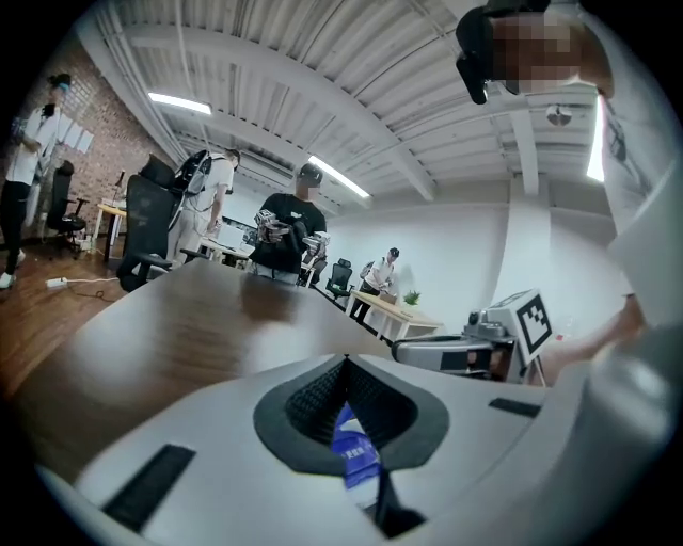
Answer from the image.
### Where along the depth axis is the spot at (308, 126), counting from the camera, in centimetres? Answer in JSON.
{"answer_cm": 204}

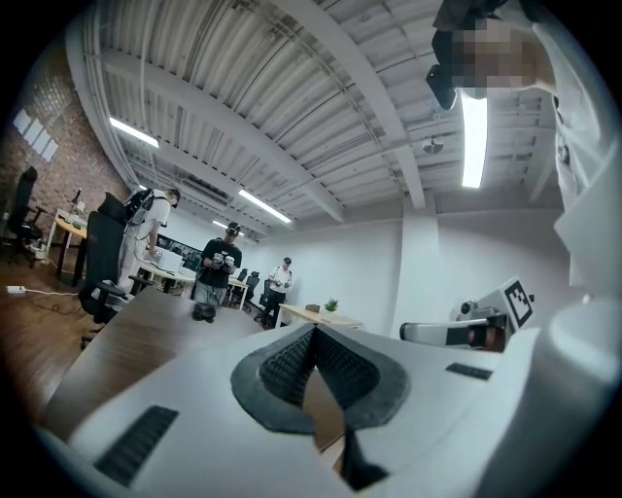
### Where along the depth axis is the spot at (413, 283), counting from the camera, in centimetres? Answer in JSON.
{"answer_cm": 174}

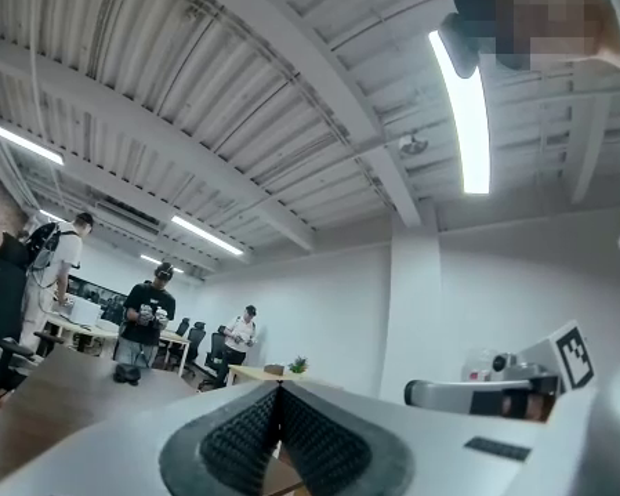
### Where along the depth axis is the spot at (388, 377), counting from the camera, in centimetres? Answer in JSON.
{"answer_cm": 178}

